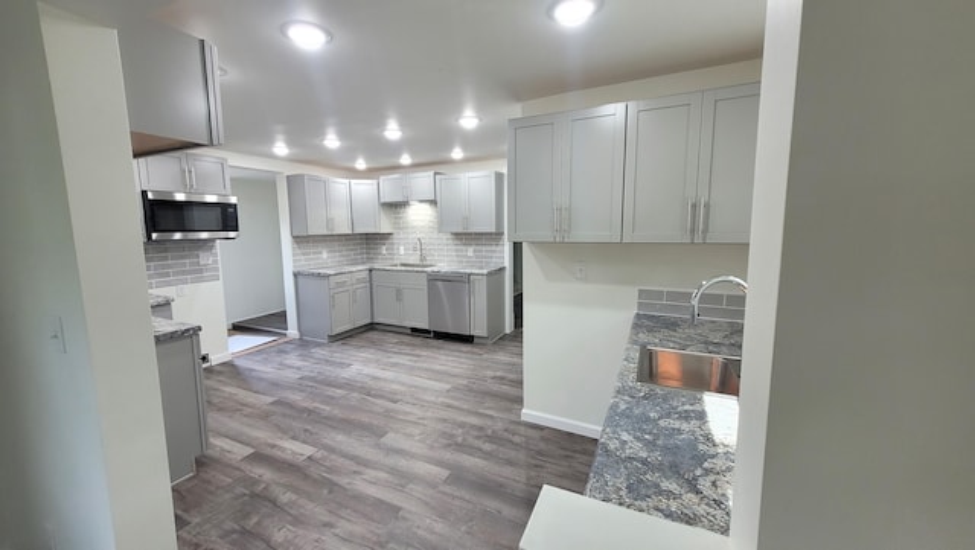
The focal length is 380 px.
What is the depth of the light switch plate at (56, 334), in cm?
131.4
